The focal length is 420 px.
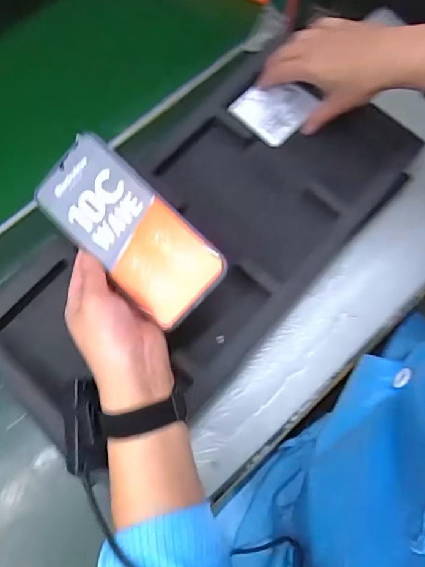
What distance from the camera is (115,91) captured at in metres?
0.88

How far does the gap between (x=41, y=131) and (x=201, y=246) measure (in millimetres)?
748

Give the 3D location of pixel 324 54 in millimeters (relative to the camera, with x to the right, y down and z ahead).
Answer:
(107, -220, 409)

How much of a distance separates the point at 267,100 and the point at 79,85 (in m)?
0.52

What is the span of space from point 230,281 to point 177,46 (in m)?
0.57

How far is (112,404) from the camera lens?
292 millimetres

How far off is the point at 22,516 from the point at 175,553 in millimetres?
240

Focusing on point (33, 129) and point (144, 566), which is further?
point (33, 129)

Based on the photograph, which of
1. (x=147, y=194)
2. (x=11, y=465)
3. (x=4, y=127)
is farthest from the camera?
(x=4, y=127)

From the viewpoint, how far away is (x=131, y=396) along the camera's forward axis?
0.29 metres

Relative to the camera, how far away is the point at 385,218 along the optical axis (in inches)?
19.66

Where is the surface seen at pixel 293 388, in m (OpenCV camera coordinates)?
(0.087, 0.114, 0.456)

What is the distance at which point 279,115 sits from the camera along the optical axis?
0.50 metres

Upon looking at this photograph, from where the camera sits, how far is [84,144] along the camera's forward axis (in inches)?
14.08

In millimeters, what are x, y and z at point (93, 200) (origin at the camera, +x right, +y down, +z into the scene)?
(-103, -72, 359)

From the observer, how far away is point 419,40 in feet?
1.21

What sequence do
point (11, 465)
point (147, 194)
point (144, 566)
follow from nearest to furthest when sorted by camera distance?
point (144, 566), point (147, 194), point (11, 465)

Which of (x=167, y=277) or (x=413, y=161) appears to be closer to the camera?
(x=167, y=277)

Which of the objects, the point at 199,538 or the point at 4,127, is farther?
the point at 4,127

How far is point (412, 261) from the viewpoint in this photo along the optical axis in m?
0.50

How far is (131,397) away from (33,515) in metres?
0.25

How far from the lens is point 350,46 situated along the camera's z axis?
40.6 cm

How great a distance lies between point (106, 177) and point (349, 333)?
30.9cm
